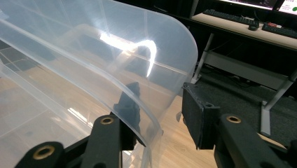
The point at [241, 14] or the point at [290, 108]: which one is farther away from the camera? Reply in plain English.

In this photo, of the point at [241, 14] and the point at [290, 108], the more distant one is the point at [290, 108].

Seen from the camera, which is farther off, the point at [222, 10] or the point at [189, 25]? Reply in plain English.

Given the point at [222, 10] and the point at [189, 25], the farther one from the lens is the point at [222, 10].

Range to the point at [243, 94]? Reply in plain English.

Along the camera's viewing axis, the point at [243, 94] is 1.71 m out.

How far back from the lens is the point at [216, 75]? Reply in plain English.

In this image, the depth of the point at [216, 75] is roughly 1.97 m.

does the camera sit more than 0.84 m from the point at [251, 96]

Yes.

